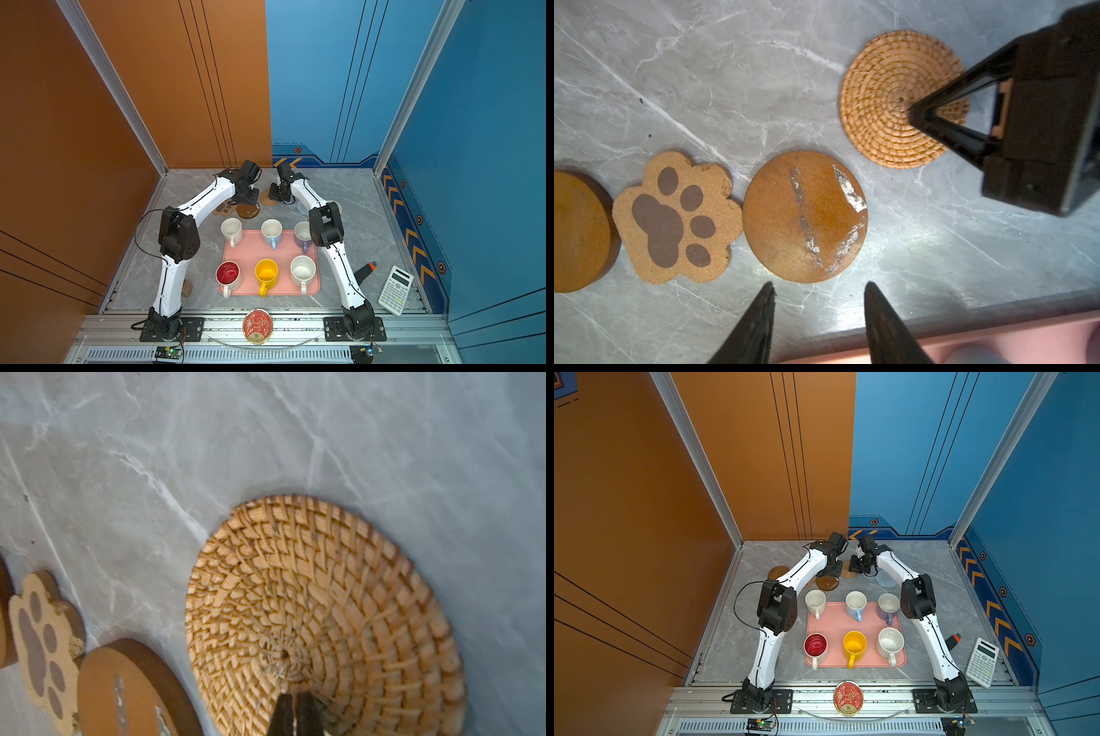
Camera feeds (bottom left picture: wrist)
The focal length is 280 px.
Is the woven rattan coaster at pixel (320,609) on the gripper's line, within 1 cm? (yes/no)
no
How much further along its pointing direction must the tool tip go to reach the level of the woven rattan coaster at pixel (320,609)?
1.1 cm
